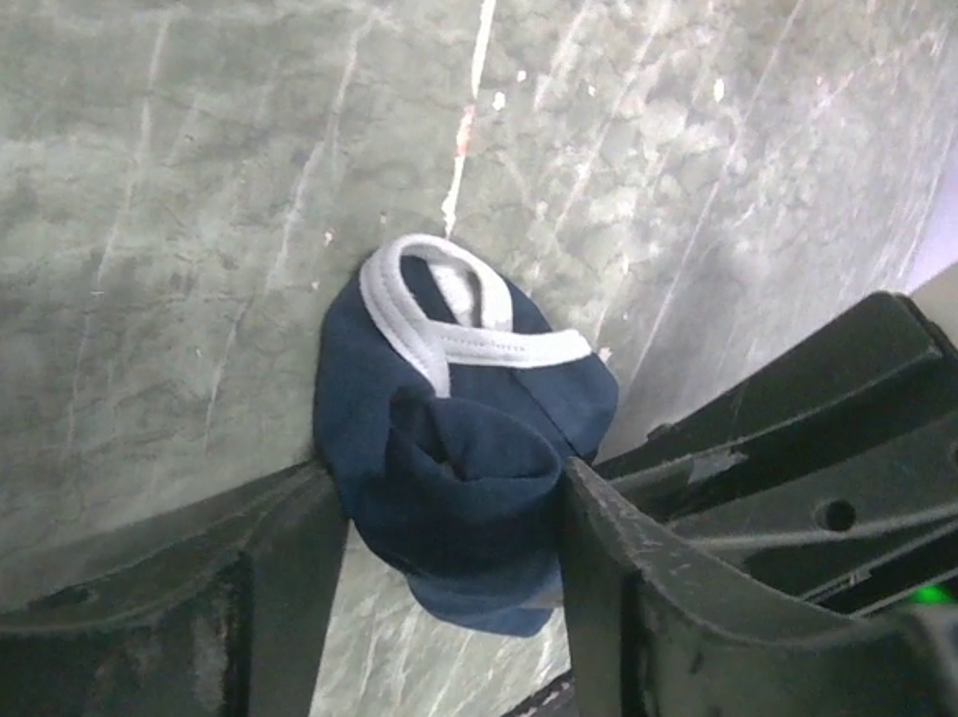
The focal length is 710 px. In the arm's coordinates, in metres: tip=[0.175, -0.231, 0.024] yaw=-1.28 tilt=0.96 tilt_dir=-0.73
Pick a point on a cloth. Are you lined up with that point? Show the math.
Cloth: at (450, 330)
Going straight down, the gripper lands at: (442, 467)
Offset right in the image ~ 0.011 m
Offset up in the image ~ 0.026 m
Image right, in the arm's axes = (cos(yaw), sin(yaw)) = (cos(-1.28), sin(-1.28)) = (0.287, -0.958)
Image up, in the arm's axes = (-sin(yaw), cos(yaw)) = (0.958, 0.287)
Move = offset right * image right + offset up * image up = 0.011 * (0.287, -0.958) + 0.026 * (0.958, 0.287) = (0.028, -0.003) m
Target = tip + move = (0.175, -0.231) + (0.028, -0.003) = (0.203, -0.234) m
Length of the move = sqrt(0.028**2 + (-0.003)**2) = 0.028 m
Lined up (within 0.02 m)? 0.028 >= 0.02, so no
